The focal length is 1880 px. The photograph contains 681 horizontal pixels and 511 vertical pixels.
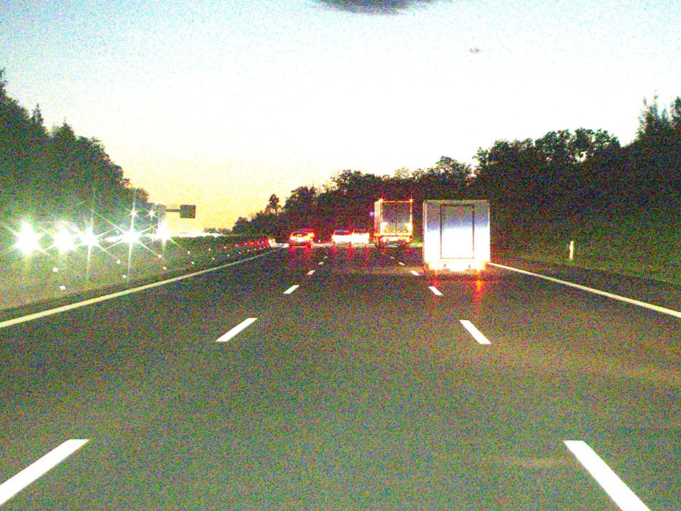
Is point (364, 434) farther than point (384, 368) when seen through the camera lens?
No

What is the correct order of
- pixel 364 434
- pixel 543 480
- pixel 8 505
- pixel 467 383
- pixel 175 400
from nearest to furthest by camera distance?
pixel 8 505
pixel 543 480
pixel 364 434
pixel 175 400
pixel 467 383

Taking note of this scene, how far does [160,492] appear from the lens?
1087 cm

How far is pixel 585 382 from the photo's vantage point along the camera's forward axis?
1869cm

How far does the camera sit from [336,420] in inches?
583

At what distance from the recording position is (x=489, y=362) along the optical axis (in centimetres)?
2104

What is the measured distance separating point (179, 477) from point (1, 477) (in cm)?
108

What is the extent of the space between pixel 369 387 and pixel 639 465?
609 cm

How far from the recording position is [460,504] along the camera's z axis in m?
10.3

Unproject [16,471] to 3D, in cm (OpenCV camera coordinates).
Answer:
(-201, 133, 1176)

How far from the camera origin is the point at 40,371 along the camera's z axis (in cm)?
1937

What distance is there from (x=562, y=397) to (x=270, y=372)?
12.2 feet

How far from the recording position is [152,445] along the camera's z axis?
13.1 m

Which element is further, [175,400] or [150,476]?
[175,400]

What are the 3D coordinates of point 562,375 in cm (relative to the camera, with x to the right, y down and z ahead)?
(230, 123, 1943)

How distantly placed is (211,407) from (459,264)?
126ft

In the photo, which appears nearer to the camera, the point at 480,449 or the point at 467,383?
the point at 480,449

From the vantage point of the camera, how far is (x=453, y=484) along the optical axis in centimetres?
1116

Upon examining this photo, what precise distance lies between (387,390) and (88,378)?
3065 millimetres

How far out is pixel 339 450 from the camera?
12.8 m

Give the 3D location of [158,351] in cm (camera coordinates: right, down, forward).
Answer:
(-217, 115, 2266)

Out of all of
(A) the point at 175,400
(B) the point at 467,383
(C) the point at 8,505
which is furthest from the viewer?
(B) the point at 467,383

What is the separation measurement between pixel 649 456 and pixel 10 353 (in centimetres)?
1130
